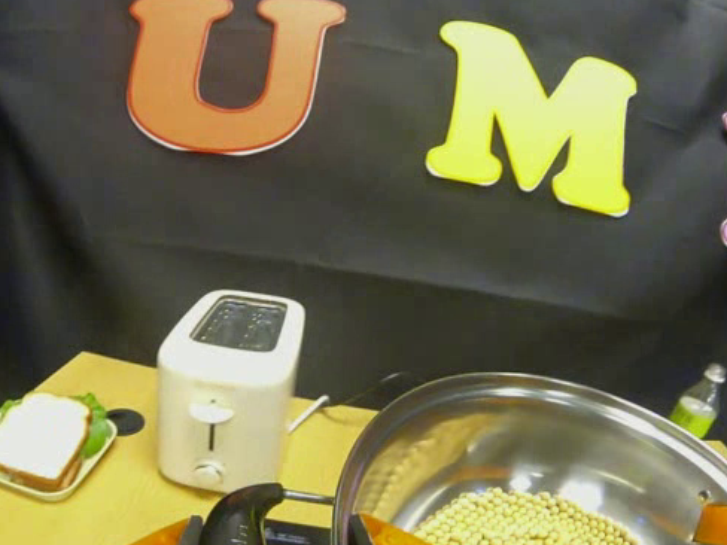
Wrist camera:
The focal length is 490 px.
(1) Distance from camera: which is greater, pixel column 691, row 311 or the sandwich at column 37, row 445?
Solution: Pixel column 691, row 311.
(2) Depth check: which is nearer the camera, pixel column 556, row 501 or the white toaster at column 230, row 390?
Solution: Pixel column 556, row 501.
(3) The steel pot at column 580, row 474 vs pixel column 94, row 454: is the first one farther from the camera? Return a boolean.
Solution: False
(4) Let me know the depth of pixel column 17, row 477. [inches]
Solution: Approx. 11.7 inches.
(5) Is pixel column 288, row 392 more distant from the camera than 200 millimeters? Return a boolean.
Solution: True
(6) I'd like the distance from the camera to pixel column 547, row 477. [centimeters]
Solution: Approx. 23.6 centimeters.
